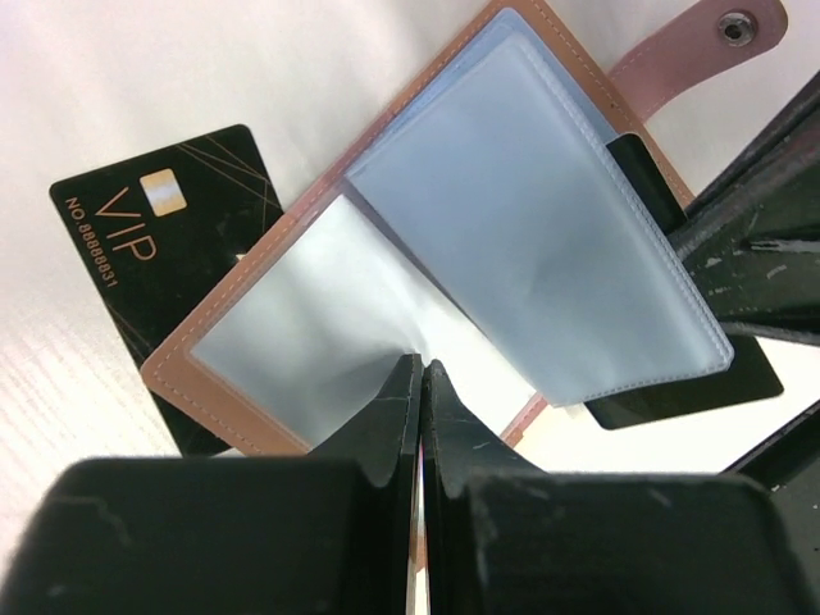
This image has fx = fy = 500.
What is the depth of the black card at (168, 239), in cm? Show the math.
True size ≈ 5.3 cm
Opposite edges: (93, 277), (271, 187)
Size in pixels = √((271 − 93)² + (277 − 187)²) = 199 px
Depth = focal length × true size / size in pixels = 500 × 5.3 / 199 = 13.3 cm
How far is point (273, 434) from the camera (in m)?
0.143
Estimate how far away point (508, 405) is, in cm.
16.7
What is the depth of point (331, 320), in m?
0.144
